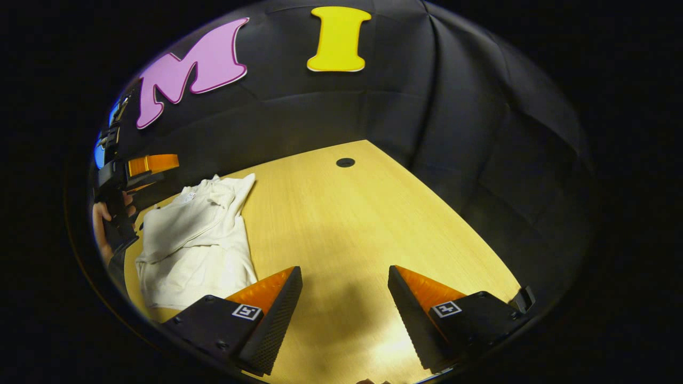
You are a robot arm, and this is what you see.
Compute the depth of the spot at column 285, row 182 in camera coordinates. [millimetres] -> approx. 430 mm
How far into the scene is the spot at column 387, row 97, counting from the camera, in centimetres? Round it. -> approx. 47 cm
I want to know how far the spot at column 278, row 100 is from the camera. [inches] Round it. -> approx. 15 in
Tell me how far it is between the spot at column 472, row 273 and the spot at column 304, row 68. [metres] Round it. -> approx. 0.61 m
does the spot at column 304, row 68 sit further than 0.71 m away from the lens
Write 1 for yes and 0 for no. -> 0
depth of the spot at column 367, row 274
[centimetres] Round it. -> approx. 23 cm
